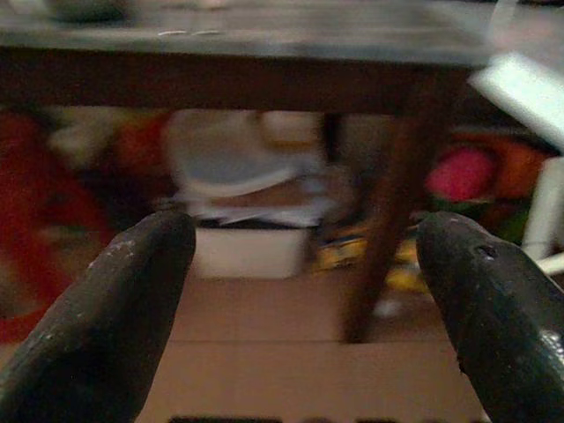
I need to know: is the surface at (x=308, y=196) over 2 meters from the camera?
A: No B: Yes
A
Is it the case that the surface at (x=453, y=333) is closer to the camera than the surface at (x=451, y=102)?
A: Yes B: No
A
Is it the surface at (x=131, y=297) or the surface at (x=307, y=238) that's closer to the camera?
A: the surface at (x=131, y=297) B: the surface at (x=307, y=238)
A
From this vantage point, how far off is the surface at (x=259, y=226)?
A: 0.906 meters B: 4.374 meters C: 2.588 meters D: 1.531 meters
A
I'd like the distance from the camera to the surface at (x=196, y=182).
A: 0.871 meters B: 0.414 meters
A
